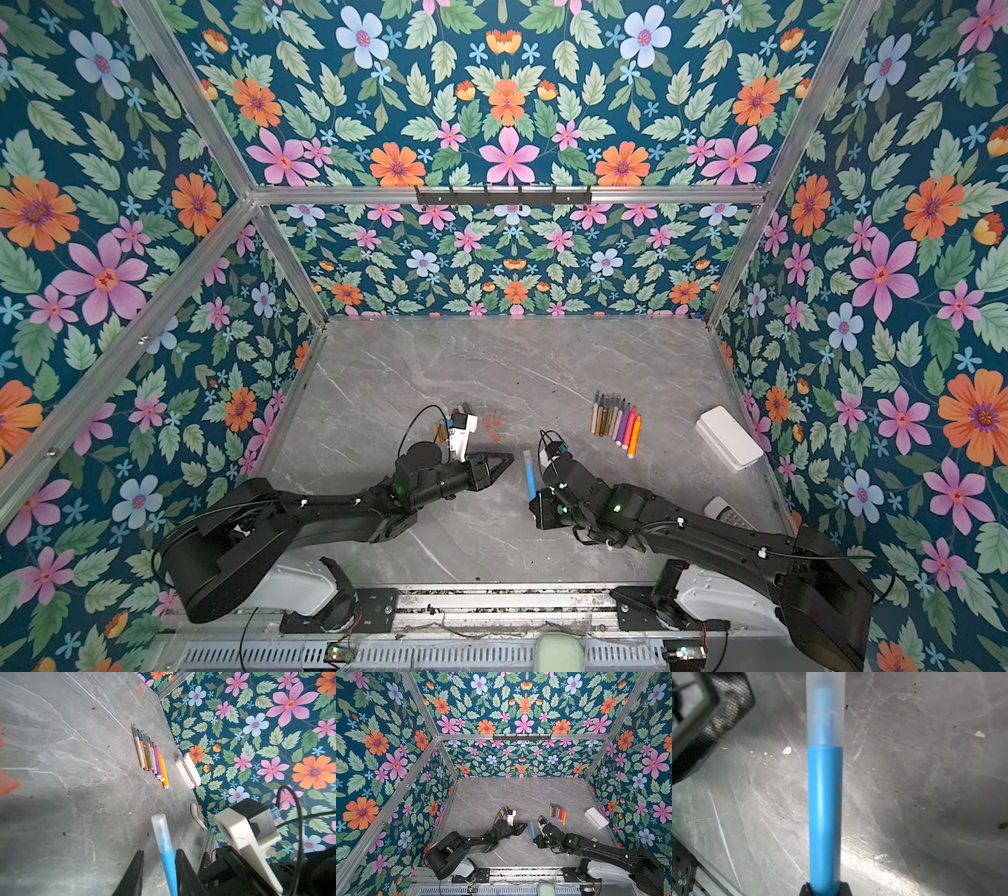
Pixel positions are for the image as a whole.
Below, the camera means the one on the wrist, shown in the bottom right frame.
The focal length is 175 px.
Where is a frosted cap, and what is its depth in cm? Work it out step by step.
Position in the image: (825, 697)
Edge pixels: (807, 694), (844, 694)
Apparent size = 844 − 807 = 37 px
Physical size ≈ 1.4 cm
Distance = focal length × physical size ÷ apparent size = 175 × 1.4 ÷ 37 = 6.6 cm
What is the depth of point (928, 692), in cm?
14.0
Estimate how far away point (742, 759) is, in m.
0.249
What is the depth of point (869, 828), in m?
0.160
